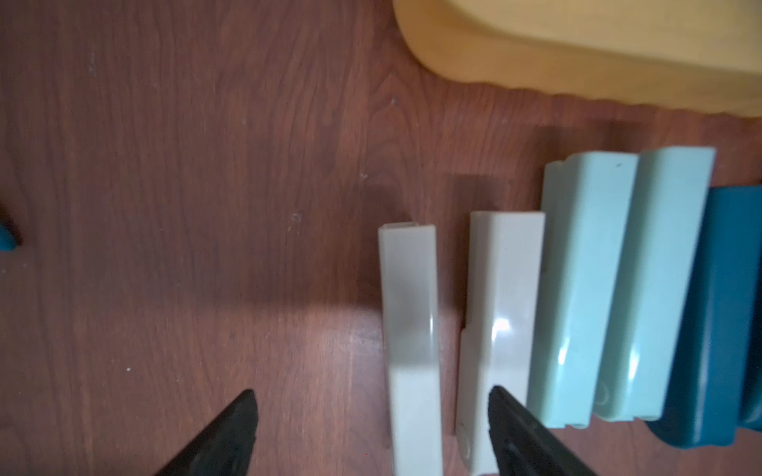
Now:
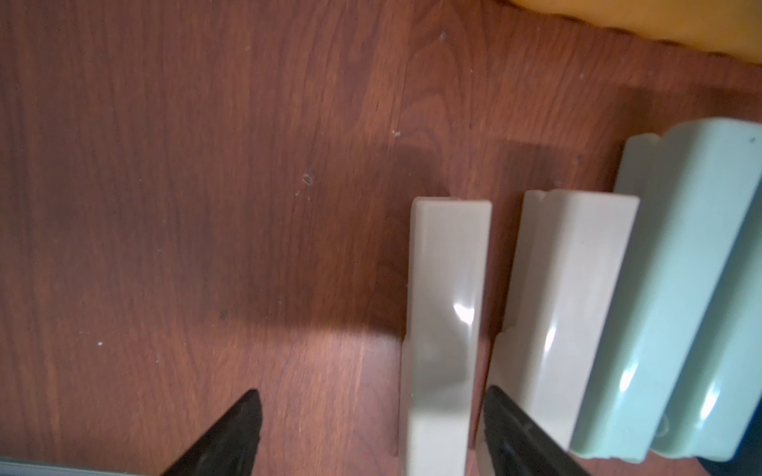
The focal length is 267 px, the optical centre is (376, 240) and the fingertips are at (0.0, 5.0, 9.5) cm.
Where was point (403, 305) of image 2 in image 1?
[381, 315]
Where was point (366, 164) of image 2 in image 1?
[342, 201]
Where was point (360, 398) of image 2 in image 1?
[353, 398]
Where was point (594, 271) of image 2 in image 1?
[520, 272]
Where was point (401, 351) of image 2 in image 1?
[383, 354]
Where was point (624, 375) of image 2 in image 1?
[560, 352]
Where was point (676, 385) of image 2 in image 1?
[603, 357]
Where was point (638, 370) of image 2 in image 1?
[570, 347]
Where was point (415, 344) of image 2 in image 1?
[391, 351]
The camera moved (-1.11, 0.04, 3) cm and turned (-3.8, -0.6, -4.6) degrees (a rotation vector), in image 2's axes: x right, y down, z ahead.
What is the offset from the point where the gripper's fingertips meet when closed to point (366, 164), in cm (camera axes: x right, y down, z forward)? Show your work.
In image 1: (342, 201)
Lens distortion: small
Corrected for the turn = (342, 201) rotated by (3.8, 0.6, 4.6) degrees = (348, 180)
Disparity in x = 348 - 366 = -18 px
Pixels from centre = 348 - 376 = -28 px
Depth = (focal length * move right - pixels from centre * move ahead) / disparity = (267 * (-1.11) - (-28) * 3) / (-18) = (-296.37 - (-84)) / (-18) = -212.37 / (-18) = 11.8 cm
Right of the camera ≈ -0.5 cm
Down from the camera ≈ -3.1 cm
Offset = (right, down, depth) - fingertips = (-0.5, -3.1, 11.8) - (0.0, 5.0, 9.5) = (-0.5, -8.1, 2.3) cm
Between the fingers? no
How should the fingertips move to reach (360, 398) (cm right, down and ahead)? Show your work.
In image 1: (353, 398)
Lens distortion: small, but non-square pixels can throw off triangulation
Estimated depth ≈ 14.3 cm
Right of the camera ≈ -0.9 cm
Down from the camera ≈ 7.9 cm
Offset = (right, down, depth) - fingertips = (-0.9, 7.9, 14.3) - (0.0, 5.0, 9.5) = (-0.9, 2.9, 4.8) cm
Between the fingers? no
